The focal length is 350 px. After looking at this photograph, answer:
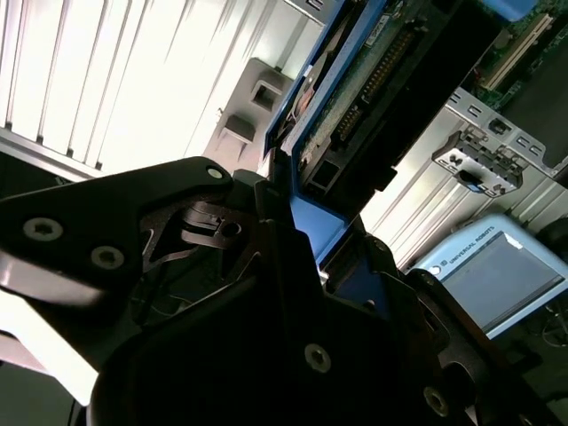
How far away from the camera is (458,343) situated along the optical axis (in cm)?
10.5

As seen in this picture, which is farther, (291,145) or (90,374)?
(291,145)

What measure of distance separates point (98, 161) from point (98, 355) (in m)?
0.488

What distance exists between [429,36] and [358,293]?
3.22 inches

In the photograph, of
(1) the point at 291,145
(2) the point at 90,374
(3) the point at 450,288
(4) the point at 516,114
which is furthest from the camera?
(3) the point at 450,288

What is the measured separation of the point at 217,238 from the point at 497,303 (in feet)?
2.053

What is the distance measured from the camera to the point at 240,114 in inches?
17.47

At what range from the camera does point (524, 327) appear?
69.70 inches

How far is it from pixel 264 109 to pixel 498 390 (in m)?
0.358

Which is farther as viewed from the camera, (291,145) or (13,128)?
(13,128)

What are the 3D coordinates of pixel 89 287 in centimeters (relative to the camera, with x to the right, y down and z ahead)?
(-3.5, 1.4, 6.2)

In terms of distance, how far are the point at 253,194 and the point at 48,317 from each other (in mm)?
68

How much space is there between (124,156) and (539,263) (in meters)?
0.633

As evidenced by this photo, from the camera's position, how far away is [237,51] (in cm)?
41.1

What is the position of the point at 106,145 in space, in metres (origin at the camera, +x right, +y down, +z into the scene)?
(-0.240, -0.089, 0.474)

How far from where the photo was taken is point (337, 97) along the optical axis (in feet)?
0.455

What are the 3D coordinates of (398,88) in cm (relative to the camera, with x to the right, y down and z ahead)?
(3.7, -4.0, 11.2)

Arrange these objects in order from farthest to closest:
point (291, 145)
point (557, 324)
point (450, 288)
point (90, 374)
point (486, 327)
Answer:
point (557, 324), point (486, 327), point (450, 288), point (291, 145), point (90, 374)

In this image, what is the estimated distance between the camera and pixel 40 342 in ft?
0.218

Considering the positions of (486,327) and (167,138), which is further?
(486,327)

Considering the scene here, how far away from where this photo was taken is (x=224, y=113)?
444 mm

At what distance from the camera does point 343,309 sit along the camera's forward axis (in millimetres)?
87

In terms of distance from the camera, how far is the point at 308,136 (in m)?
0.154
